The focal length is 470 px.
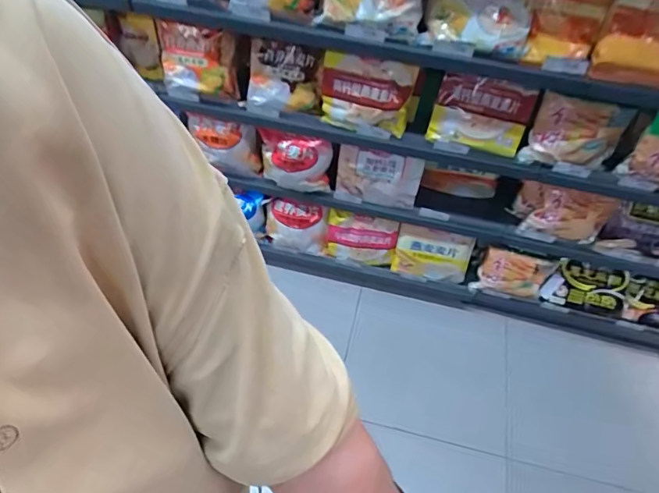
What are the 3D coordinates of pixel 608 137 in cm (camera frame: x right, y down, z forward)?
(77.9, -30.4, 130.3)

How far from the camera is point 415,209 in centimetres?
165.8

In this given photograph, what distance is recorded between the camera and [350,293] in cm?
201.9

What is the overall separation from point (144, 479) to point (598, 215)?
162.7 cm

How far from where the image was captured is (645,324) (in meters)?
1.803

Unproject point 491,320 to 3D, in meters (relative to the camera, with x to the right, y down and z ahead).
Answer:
(0.688, 0.313, 1.983)

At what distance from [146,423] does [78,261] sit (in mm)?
113

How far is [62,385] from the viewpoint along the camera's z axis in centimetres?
21.6

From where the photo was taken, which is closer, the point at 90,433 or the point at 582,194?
the point at 90,433

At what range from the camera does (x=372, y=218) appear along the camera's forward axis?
1753 millimetres

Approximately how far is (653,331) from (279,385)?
1996mm

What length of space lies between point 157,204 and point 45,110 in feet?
0.196

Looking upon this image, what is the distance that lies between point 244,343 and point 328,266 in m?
1.679

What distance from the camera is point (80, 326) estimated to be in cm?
20.9

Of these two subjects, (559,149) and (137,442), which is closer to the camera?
(137,442)

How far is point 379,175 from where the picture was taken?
1583mm

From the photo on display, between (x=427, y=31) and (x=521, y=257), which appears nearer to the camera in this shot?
(x=427, y=31)

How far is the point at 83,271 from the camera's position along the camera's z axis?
0.199 meters

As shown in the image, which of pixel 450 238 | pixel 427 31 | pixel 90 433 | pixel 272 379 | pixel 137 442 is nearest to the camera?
pixel 90 433

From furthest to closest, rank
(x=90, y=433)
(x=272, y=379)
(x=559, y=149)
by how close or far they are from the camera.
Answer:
1. (x=559, y=149)
2. (x=272, y=379)
3. (x=90, y=433)

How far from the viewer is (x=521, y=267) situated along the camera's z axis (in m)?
1.723

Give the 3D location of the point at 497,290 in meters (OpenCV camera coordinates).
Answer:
(0.661, 0.173, 1.834)

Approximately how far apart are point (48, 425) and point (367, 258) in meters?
1.669
